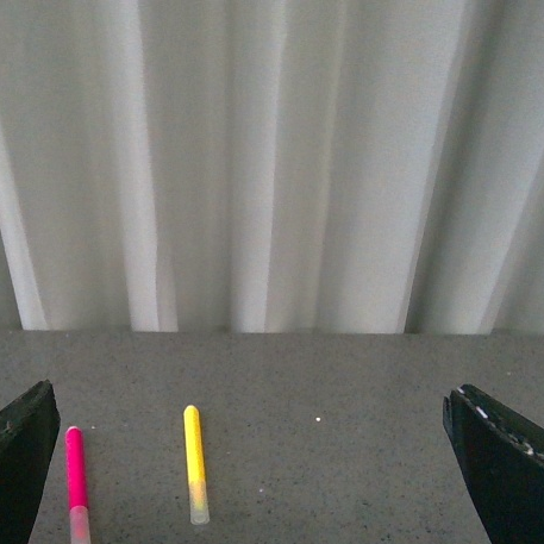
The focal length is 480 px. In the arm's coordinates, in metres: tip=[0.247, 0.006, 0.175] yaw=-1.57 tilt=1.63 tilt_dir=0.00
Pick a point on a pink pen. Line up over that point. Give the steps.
Pink pen: at (76, 486)
Where the gripper would land: below the image
Error right in the image ≈ -0.131 m
Error up in the image ≈ 0.218 m
Image right, in the arm's axes = (cos(yaw), sin(yaw)) = (cos(-1.57), sin(-1.57)) = (0.001, -1.000)
Image up, in the arm's axes = (-sin(yaw), cos(yaw)) = (1.000, 0.001)
Move = error right × image right + error up × image up = -0.131 × (0.001, -1.000) + 0.218 × (1.000, 0.001) = (0.218, 0.131) m
New position = tip + move = (0.247, 0.006) + (0.218, 0.131) = (0.465, 0.137) m
Distance to move = √(0.218² + 0.131²) = 0.254 m
Lined up before the move (within 0.02 m)? 0.254 ≥ 0.02, so no
